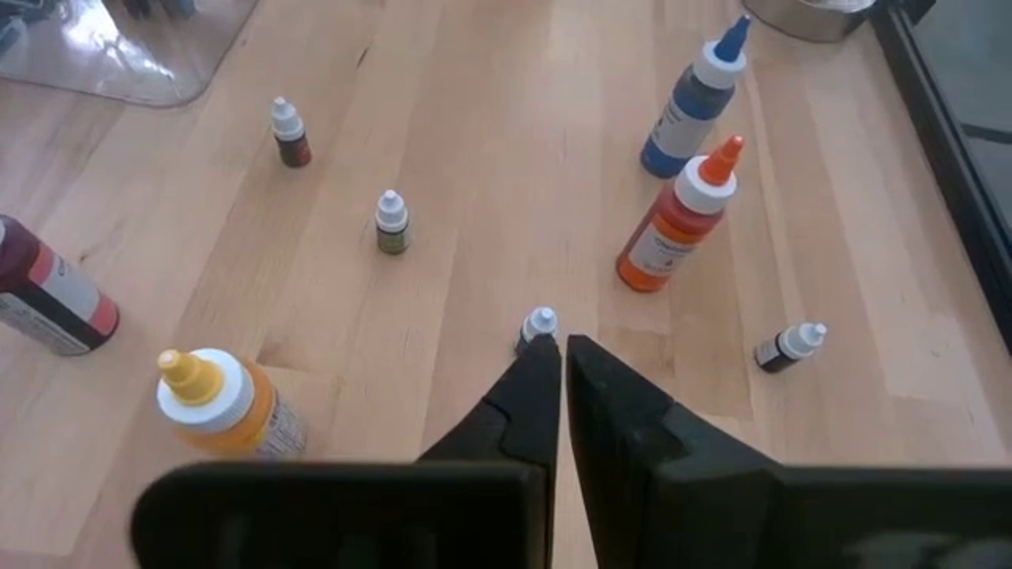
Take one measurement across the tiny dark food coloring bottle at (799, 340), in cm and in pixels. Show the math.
Actual size ≈ 4.6 cm
Edges: (758, 363), (825, 327)
Size in pixels = √((825 - 758)² + (363 - 327)²) = 76 px
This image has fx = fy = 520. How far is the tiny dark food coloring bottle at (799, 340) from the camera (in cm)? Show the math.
Depth = focal length · actual size / size in pixels = 520 · 4.6 / 76 = 31.5 cm
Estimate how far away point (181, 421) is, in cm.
16.6
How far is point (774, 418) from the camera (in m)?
0.300
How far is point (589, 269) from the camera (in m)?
0.333
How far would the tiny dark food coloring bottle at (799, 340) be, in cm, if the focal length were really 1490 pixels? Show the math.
Depth = focal length · actual size / size in pixels = 1490 · 4.6 / 76 = 90.2 cm
